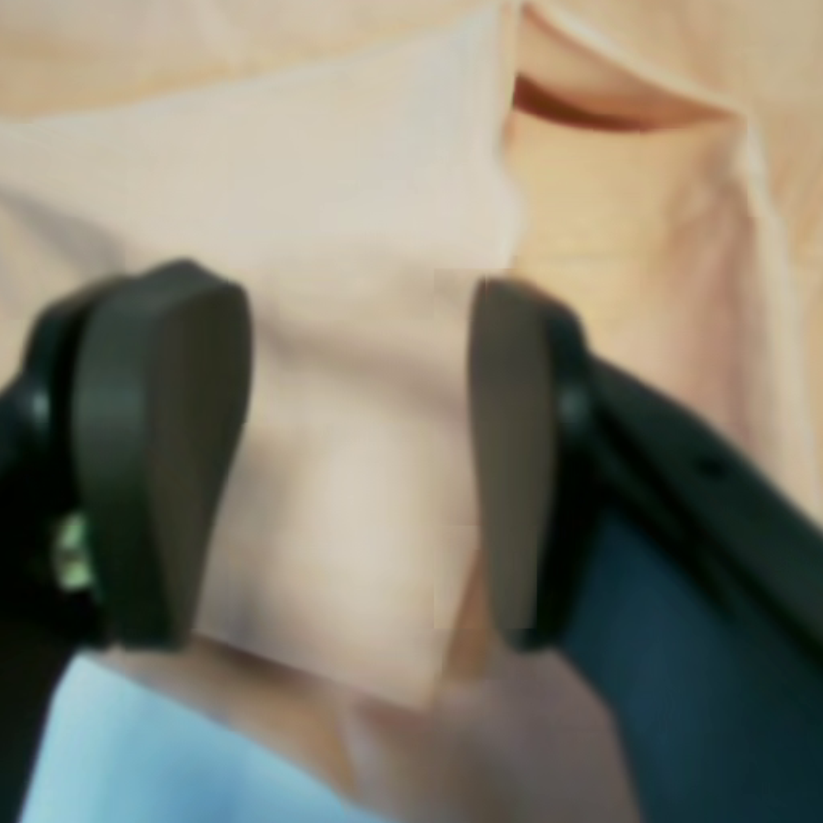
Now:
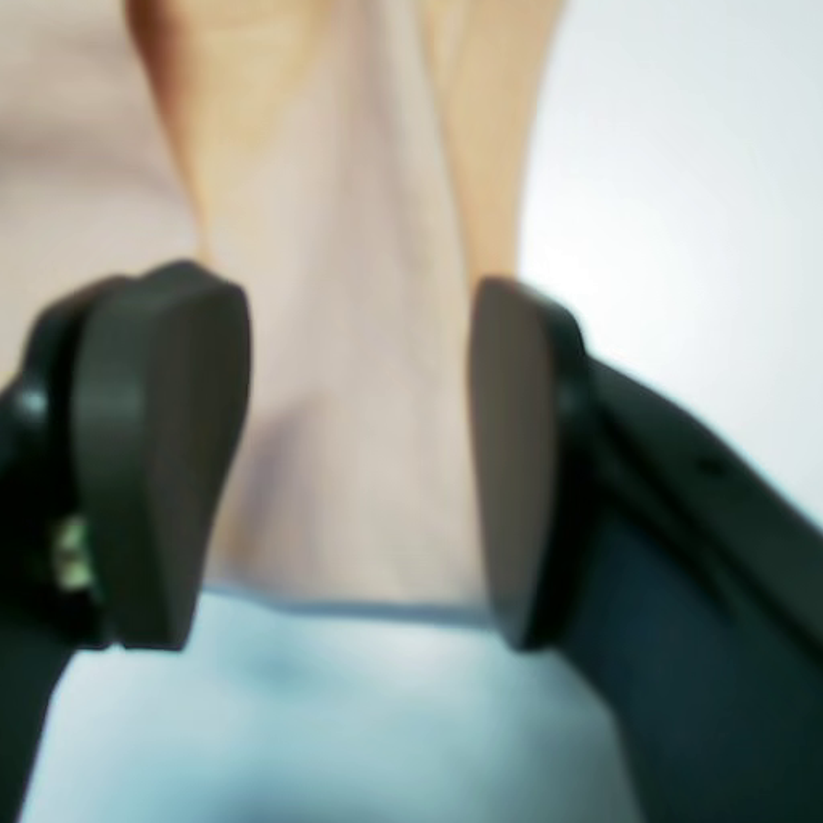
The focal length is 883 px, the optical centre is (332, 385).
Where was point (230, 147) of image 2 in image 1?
hidden
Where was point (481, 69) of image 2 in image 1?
[816, 361]
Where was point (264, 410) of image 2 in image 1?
hidden
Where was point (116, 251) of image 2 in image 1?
[407, 463]
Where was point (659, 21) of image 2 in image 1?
out of view
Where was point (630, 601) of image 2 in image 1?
on the gripper
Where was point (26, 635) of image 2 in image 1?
on the gripper
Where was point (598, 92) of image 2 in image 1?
out of view
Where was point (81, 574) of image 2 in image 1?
on the gripper
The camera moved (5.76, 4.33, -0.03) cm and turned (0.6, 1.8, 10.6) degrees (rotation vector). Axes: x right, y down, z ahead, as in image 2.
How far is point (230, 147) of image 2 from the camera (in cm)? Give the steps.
In image 1: hidden, so can't triangulate
Estimated depth: about 18.7 cm
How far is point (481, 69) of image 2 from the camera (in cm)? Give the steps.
In image 1: (816, 361)
Lens distortion: small
Without the rotation = (816, 361) rotated by (-0.6, -1.8, -10.6) degrees = (769, 286)
Parallax in x = 769 - 481 = 288 px
Pixels from centre = 769 - 332 = 437 px
Depth = (focal length * move right - pixels from centre * move ahead) / parallax = (883 * 5.76 - 437 * (-0.03)) / 288 = (5086.08 - (-13.11)) / 288 = 5099.19 / 288 = 17.7 cm
